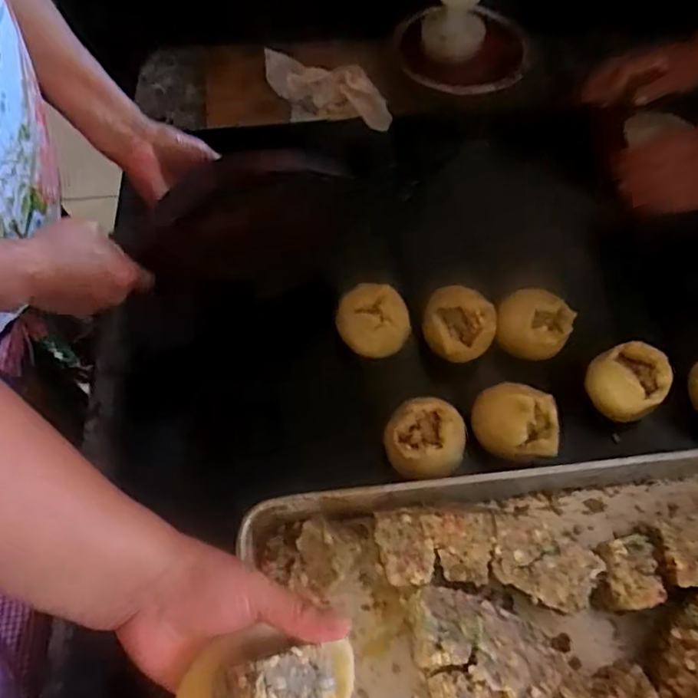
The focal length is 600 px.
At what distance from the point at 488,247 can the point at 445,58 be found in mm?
270

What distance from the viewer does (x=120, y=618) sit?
35.0 cm

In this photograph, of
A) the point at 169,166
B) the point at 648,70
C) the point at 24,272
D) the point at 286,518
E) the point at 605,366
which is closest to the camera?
the point at 24,272

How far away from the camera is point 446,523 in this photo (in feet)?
1.63

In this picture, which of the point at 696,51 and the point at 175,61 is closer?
the point at 696,51

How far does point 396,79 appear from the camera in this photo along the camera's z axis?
2.596ft

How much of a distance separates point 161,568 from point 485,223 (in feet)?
2.26

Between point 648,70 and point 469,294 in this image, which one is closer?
point 469,294

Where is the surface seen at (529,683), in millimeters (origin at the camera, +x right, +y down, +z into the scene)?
(134, 247, 447)

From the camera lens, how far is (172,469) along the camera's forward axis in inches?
32.71

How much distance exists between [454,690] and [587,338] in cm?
54.8

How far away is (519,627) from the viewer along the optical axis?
1.545 ft

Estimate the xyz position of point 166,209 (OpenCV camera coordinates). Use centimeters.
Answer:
(-16.4, -12.6, 54.3)

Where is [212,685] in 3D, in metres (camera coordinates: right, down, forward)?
(-0.083, 0.205, 0.368)

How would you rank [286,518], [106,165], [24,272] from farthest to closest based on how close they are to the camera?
[106,165] → [286,518] → [24,272]

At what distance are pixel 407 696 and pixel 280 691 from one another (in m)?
0.18

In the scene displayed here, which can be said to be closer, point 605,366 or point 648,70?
point 605,366

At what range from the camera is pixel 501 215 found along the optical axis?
87.7 cm

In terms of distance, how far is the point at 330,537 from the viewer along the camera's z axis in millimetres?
485

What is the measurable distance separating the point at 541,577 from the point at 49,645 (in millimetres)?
415

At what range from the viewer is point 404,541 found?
19.45 inches

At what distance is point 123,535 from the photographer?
0.35 m

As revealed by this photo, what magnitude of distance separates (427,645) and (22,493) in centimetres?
31.1
